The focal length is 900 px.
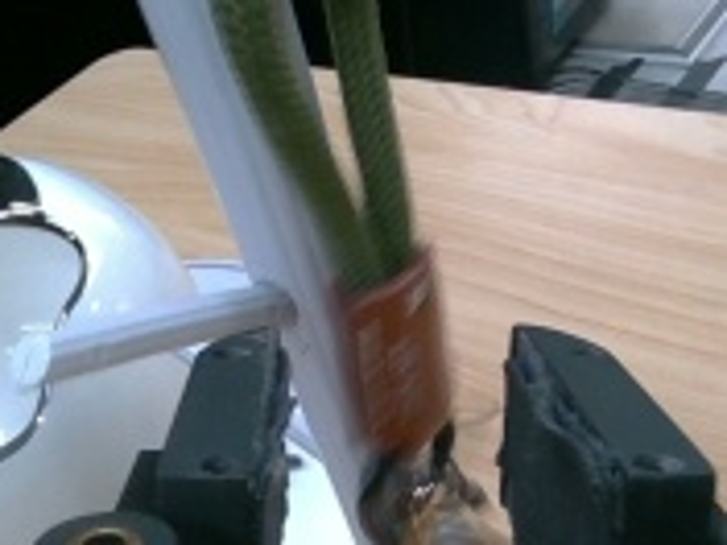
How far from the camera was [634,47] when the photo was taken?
69.05 inches

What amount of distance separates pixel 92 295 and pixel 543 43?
1.483 meters

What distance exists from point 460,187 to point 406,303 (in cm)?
26.4

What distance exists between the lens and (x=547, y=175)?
39.4 centimetres

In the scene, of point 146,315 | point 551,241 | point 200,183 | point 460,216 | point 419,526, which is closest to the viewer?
point 146,315

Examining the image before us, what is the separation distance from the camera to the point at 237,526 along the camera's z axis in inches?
2.87

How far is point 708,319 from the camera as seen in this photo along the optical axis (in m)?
0.308

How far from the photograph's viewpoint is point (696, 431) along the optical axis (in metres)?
0.275

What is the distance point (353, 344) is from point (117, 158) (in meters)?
0.388

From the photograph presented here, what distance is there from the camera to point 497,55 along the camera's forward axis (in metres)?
1.555

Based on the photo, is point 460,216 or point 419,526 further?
point 460,216

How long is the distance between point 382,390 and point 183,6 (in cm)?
6.7

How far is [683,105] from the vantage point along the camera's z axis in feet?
5.156

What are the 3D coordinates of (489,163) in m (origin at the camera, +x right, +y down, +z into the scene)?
(0.056, -0.048, 0.411)

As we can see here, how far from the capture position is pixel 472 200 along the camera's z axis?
0.392 metres

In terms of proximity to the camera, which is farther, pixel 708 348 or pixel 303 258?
pixel 708 348

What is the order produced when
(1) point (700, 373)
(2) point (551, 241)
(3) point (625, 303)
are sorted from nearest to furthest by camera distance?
(1) point (700, 373), (3) point (625, 303), (2) point (551, 241)

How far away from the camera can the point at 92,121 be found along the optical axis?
540 millimetres

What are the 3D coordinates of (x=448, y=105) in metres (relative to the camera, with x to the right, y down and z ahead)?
(0.042, -0.082, 0.459)

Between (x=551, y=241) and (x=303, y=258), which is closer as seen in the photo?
(x=303, y=258)

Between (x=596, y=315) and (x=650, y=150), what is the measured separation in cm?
10.1

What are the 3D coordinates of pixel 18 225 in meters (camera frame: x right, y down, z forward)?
(-0.091, -0.012, 0.235)

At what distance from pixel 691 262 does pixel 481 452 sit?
11.1 centimetres
